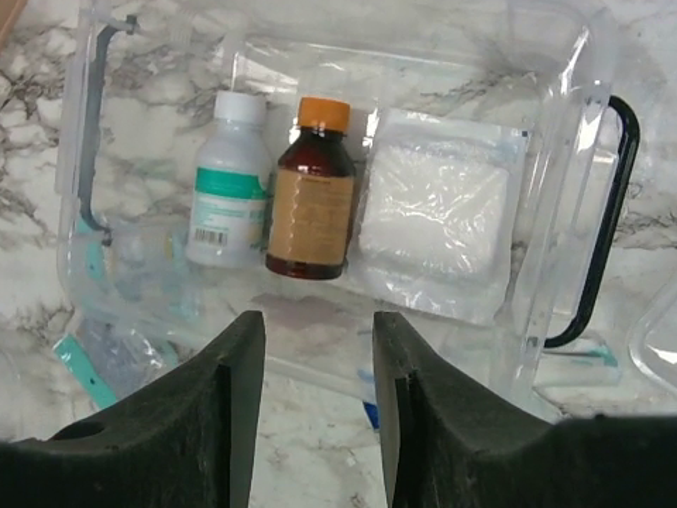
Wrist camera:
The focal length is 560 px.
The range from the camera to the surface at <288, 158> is 30.3 centimetres.
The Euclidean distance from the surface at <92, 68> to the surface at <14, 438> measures 32.9 centimetres.
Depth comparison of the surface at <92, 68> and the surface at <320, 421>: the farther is the surface at <320, 421>.
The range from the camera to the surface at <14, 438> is 44.6 centimetres.
